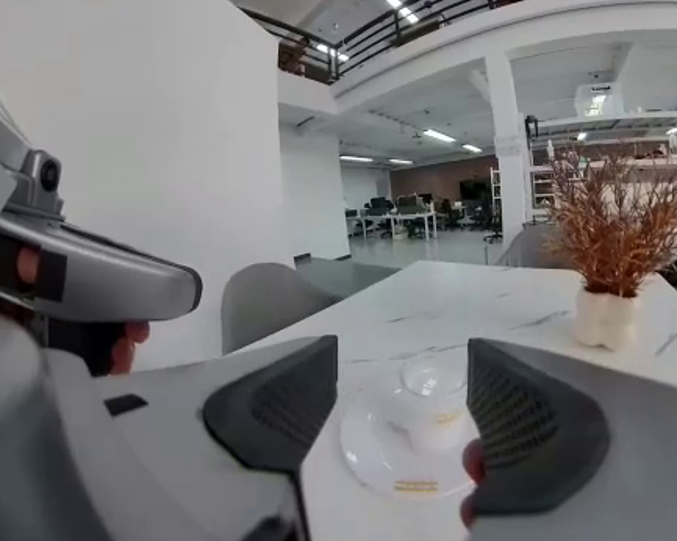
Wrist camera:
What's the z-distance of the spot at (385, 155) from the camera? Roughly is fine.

It's about 5.3 m away.

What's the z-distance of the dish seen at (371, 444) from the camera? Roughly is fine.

It's about 0.2 m away.

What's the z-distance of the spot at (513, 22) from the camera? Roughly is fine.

It's about 1.1 m away.

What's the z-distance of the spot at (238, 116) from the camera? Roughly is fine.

It's about 1.1 m away.

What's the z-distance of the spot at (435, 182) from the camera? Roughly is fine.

It's about 5.9 m away.

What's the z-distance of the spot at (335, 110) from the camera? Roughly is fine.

It's about 3.2 m away.

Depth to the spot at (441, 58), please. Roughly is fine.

The depth is 1.8 m.

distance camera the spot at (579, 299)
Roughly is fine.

Maybe 0.2 m.

